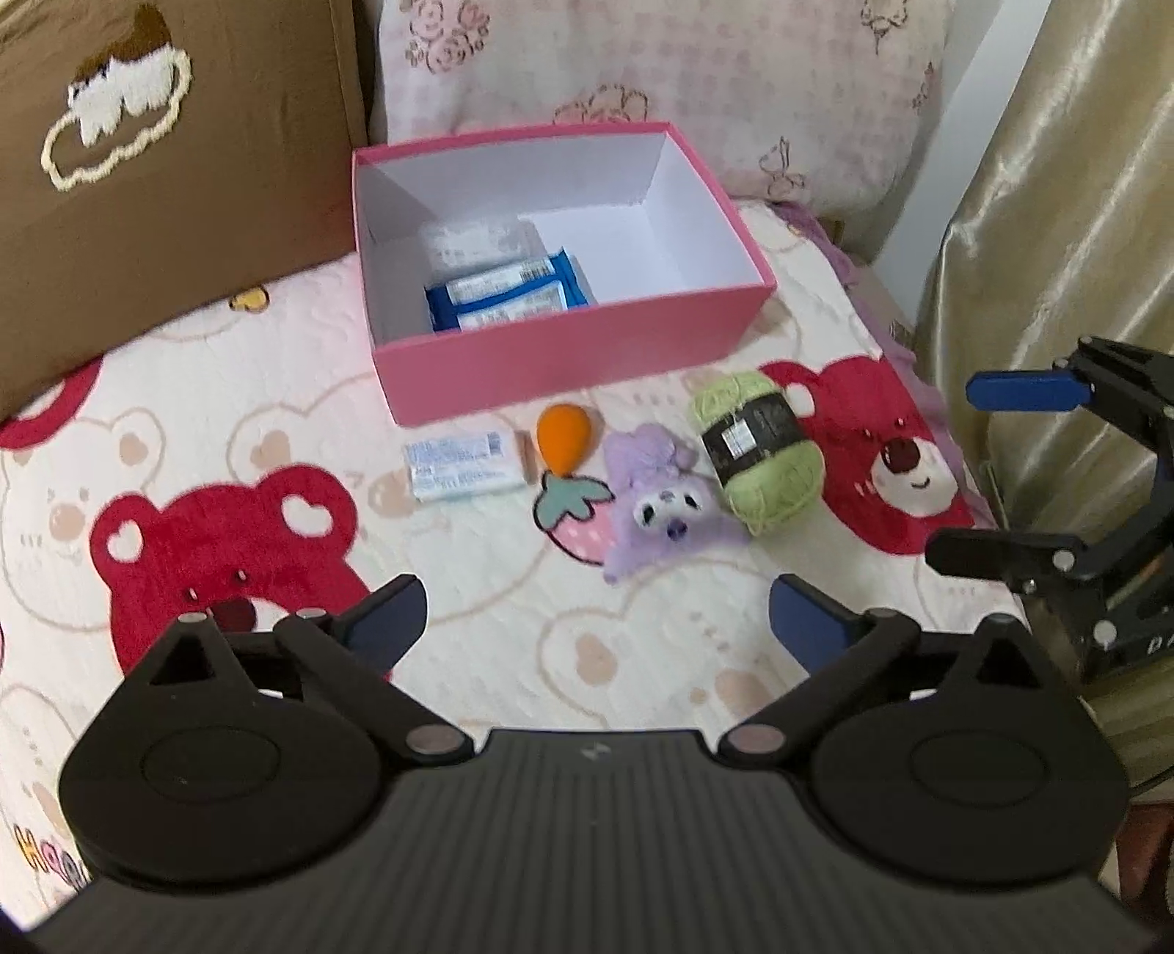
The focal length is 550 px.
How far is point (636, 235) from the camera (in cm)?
50.6
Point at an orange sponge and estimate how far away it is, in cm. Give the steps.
Location: (564, 425)
Opposite edges: (563, 403), (563, 477)
Span in pixels = 477 - 403 = 74 px
Real span ≈ 5.2 cm
Distance = focal length * real span / span in pixels = 550 * 5.2 / 74 = 38.6 cm
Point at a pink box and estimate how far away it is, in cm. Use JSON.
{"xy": [670, 263], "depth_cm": 50.0}
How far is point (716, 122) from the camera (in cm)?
45.5
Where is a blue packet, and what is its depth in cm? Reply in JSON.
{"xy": [536, 286], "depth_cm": 43.0}
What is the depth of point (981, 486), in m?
0.743
